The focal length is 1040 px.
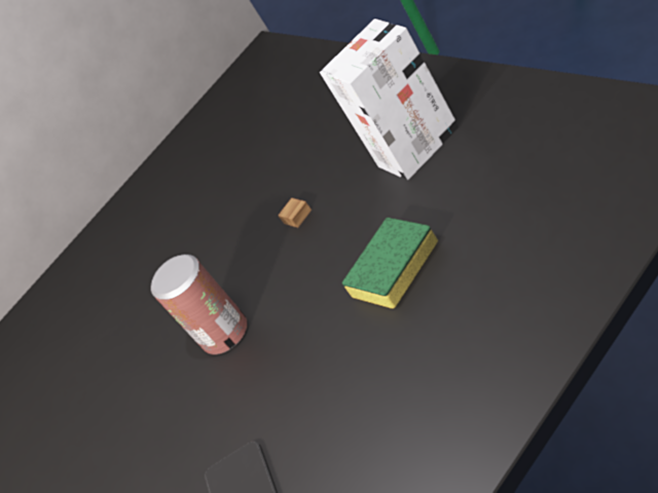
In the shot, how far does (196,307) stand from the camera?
1223mm

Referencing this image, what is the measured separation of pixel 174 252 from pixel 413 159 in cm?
37.4

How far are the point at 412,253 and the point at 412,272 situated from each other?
0.92 inches

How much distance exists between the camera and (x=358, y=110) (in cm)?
127.3

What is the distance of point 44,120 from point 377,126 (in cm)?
54.6

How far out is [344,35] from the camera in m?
2.930

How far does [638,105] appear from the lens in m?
1.228

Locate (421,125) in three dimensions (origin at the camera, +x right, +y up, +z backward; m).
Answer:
(0.115, 0.152, -1.314)

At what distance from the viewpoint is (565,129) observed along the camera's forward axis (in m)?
1.258

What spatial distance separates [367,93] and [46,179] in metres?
0.569

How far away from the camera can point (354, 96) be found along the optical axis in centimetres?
124.6

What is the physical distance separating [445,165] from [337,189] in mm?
154

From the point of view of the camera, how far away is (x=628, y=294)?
1062mm

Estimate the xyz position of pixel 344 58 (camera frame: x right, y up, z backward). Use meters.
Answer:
(0.019, 0.228, -1.264)

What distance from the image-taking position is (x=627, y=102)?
48.83 inches

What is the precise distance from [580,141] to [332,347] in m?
0.379

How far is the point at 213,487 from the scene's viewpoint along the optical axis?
3.731 ft

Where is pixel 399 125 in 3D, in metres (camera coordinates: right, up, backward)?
(0.087, 0.149, -1.293)
